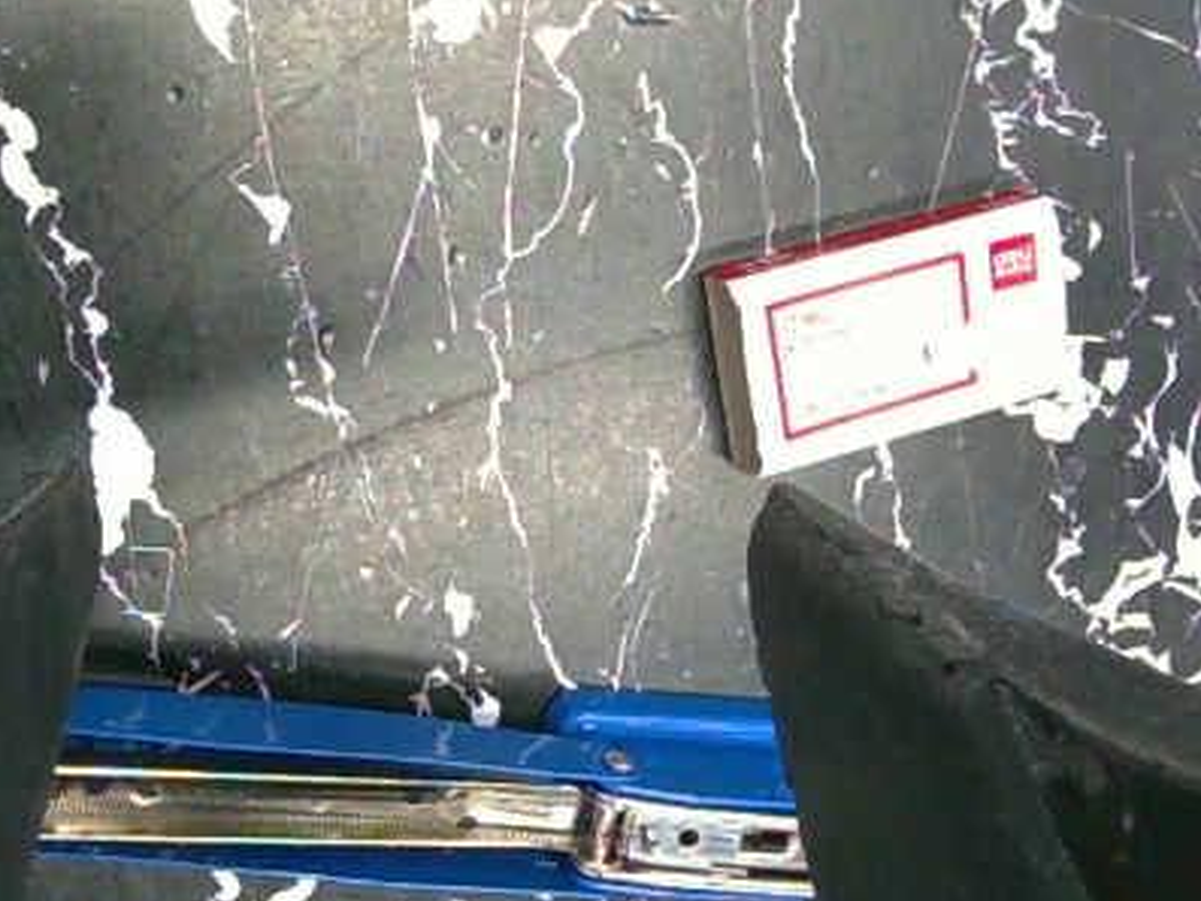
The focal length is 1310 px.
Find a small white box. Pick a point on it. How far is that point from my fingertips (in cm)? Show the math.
Where the fingertips would meet: at (411, 498), depth ≈ 14.9 cm
Small white box: at (887, 328), depth ≈ 24.4 cm
Ahead = object depth - fingertip depth = 24.4 - 14.9 = 9.5 cm
Right of the fingertips ≈ 8.7 cm
Down from the fingertips ≈ -2.0 cm
Straight-line distance = √(ahead² + right² + down²) = √(9.5² + 8.7² + (-2.0)²) = 13.0 cm
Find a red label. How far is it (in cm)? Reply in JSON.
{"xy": [1014, 255], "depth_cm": 24.7}
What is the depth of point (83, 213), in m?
0.22
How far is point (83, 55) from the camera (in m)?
0.21
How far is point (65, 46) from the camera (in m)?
0.21
